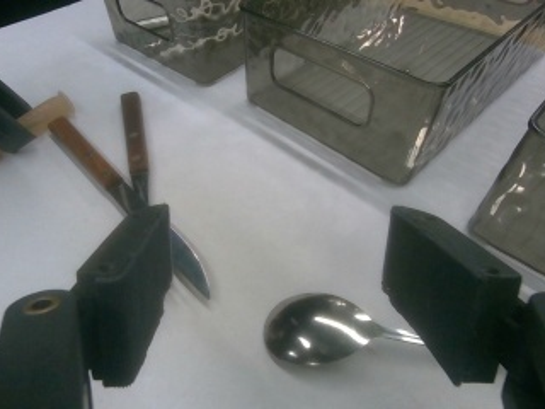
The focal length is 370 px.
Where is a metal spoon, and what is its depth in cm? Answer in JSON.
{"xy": [315, 328], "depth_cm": 17.9}
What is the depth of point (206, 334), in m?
0.19
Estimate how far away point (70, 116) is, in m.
0.31
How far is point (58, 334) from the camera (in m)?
0.06
